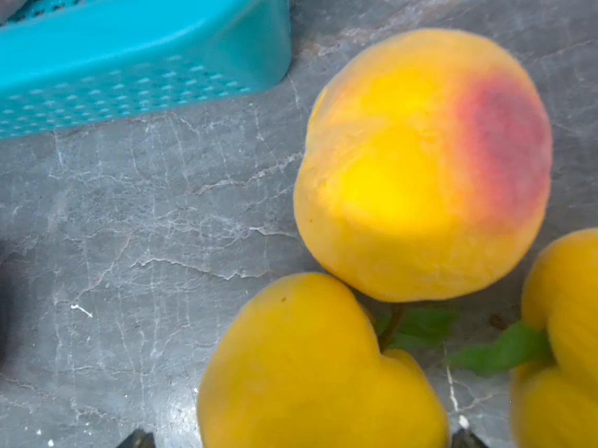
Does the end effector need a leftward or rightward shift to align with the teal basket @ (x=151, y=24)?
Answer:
left
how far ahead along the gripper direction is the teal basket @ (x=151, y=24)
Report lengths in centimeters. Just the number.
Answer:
0.9
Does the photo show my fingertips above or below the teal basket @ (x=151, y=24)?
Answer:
below
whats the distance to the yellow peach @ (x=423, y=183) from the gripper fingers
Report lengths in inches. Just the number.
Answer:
2.5
